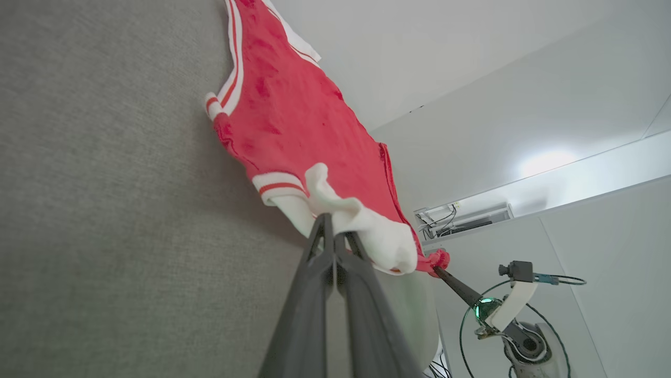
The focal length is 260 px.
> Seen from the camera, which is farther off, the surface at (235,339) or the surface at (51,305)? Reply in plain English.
In terms of distance to the camera, between the surface at (235,339) and the surface at (51,305) the larger belongs to the surface at (235,339).
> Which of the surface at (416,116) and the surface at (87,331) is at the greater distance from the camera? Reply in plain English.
Out of the surface at (416,116) and the surface at (87,331), the one further from the camera is the surface at (416,116).
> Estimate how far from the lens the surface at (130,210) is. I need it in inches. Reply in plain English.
Measured from the camera, the surface at (130,210) is 5.2 inches away.
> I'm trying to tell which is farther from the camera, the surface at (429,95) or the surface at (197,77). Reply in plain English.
Between the surface at (429,95) and the surface at (197,77), the one lying at greater depth is the surface at (429,95).
